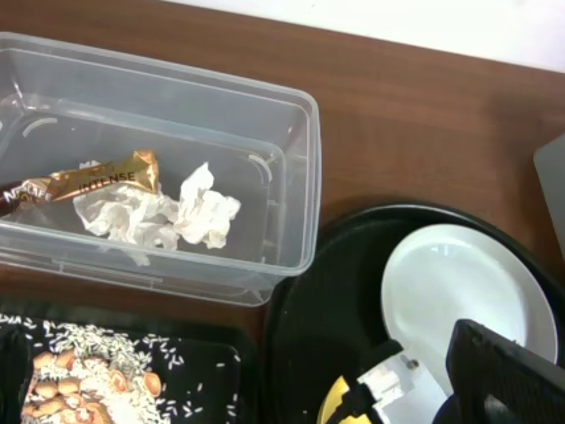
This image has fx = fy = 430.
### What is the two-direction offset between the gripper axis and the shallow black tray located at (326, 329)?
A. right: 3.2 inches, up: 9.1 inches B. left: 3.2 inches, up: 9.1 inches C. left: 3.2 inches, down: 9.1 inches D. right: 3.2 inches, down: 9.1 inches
D

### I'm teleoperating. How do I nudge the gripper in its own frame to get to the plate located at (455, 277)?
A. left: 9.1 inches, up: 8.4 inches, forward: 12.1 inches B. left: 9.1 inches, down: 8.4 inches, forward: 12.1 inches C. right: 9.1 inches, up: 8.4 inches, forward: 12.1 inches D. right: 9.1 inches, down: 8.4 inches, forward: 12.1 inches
D

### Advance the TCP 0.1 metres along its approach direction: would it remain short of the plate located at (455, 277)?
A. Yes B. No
A

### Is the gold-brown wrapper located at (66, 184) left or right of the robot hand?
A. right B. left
B

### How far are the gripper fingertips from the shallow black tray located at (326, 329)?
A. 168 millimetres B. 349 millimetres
B

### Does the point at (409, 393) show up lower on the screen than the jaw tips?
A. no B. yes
B

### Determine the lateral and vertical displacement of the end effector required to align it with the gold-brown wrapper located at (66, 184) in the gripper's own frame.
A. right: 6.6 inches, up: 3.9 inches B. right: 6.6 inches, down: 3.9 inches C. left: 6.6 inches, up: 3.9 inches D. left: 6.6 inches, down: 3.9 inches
D

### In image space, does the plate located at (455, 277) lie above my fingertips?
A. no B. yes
B

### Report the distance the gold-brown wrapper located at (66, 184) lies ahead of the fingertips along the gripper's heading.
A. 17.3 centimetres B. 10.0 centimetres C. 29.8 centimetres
C

